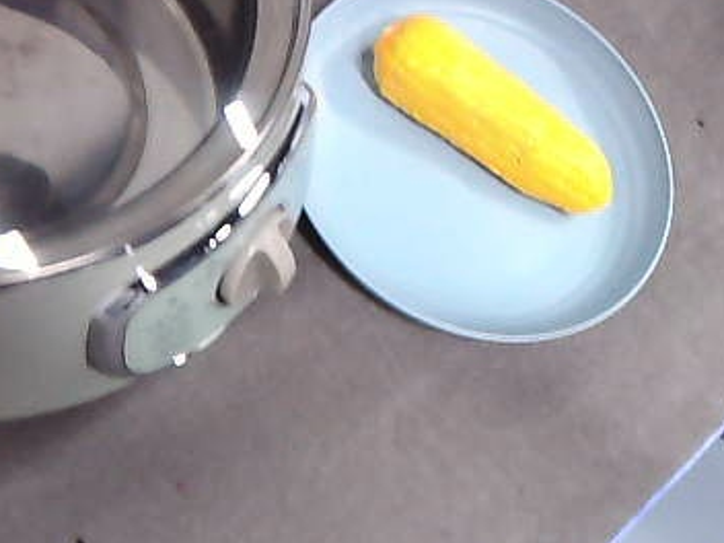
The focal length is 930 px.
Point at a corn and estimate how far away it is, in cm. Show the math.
Location: (432, 70)
Opposite edges: (380, 35), (610, 198)
Size in pixels = √((610 − 380)² + (198 − 35)²) = 282 px
Physical size ≈ 13.8 cm
Distance from the camera = focal length × physical size ÷ size in pixels = 930 × 13.8 ÷ 282 = 45.5 cm
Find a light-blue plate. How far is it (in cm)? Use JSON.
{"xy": [443, 241], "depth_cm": 45.2}
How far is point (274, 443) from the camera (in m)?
0.41
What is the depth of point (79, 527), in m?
0.37
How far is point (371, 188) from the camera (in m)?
0.45
